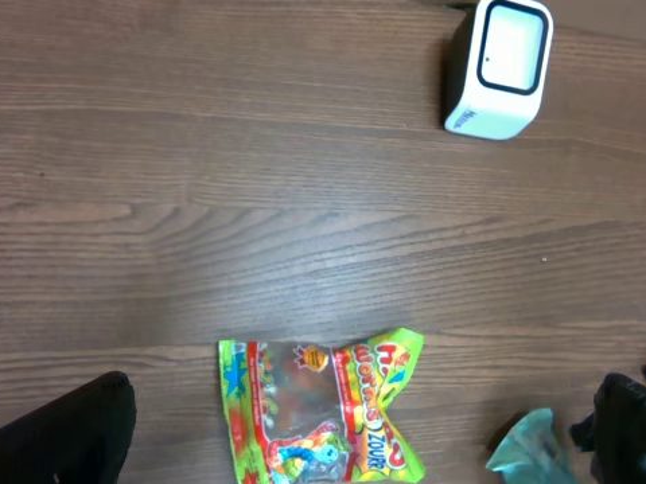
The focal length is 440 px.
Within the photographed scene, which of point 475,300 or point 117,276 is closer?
point 117,276

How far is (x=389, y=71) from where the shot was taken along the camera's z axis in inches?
18.73

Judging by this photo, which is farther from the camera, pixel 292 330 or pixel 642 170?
pixel 642 170

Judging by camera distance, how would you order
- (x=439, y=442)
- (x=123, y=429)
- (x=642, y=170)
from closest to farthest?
(x=123, y=429), (x=439, y=442), (x=642, y=170)

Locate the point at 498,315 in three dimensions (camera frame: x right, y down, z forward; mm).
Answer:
(187, 78, 451)

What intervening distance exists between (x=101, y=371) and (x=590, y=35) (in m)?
0.679

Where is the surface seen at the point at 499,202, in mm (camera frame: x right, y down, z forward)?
(199, -45, 476)

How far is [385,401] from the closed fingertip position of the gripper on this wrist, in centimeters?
31.4

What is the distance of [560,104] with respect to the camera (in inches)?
20.37

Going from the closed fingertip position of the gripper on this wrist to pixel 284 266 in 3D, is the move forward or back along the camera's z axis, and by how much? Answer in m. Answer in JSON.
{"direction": "forward", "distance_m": 0.320}

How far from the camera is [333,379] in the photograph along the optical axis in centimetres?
36.5

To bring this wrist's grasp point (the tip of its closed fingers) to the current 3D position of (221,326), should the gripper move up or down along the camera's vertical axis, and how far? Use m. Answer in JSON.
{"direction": "down", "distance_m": 0.040}

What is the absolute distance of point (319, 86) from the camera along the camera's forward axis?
455mm

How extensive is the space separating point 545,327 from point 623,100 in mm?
331

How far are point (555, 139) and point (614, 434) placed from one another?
1.679ft

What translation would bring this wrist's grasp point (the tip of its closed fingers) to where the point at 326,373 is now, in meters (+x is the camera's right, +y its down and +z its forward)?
(-0.004, 0.076, 0.272)

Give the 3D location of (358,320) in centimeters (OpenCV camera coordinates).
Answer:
(3.5, 7.6, 41.9)

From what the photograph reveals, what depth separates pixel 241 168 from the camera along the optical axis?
423mm

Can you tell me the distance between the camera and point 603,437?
0.267 feet

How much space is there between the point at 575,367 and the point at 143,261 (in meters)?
0.455

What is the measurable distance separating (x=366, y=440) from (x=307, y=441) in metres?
0.049

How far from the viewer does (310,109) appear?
0.448 meters

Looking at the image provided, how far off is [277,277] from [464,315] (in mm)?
196

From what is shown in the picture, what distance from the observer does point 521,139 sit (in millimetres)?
497

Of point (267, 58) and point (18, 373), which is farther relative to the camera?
point (267, 58)

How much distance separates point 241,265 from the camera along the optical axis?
1.336 ft

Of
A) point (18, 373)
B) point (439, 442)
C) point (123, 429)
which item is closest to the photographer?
point (123, 429)
